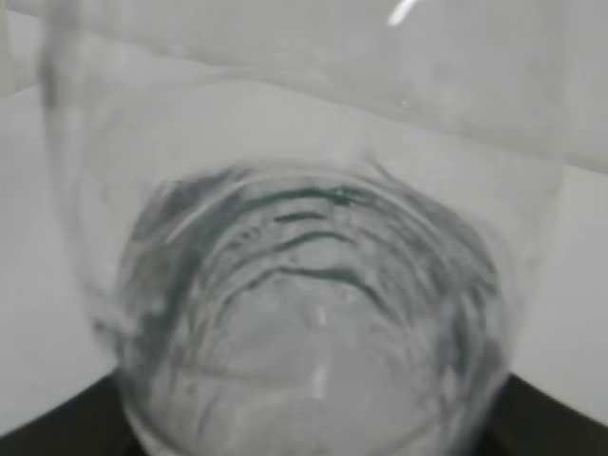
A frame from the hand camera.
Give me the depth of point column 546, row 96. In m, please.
0.394

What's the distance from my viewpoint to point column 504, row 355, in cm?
23.3

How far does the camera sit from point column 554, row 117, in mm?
402

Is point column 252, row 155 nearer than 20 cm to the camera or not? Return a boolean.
False

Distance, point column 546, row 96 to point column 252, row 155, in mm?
251

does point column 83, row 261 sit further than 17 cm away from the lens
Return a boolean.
True

